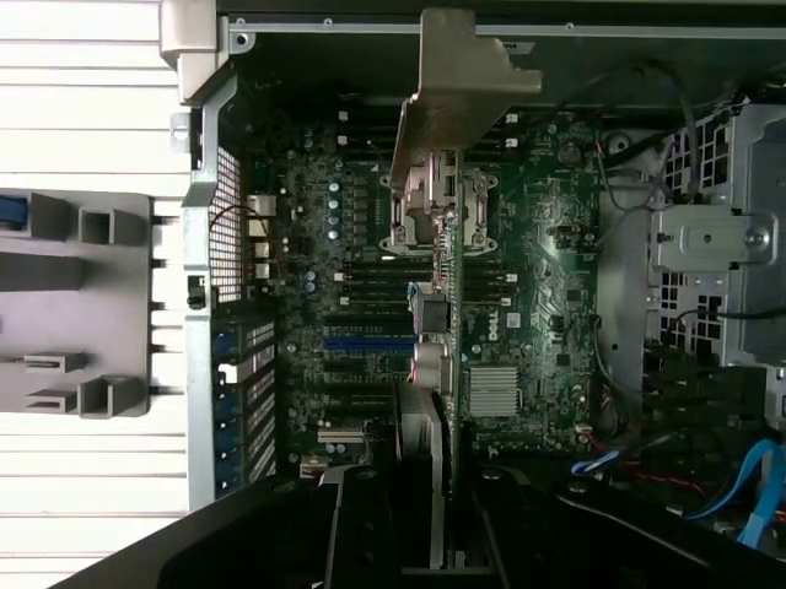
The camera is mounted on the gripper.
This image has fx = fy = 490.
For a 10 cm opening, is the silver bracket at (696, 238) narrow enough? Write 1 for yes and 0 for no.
1
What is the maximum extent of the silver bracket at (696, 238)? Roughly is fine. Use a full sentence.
The maximum extent of the silver bracket at (696, 238) is roughly 9 cm.
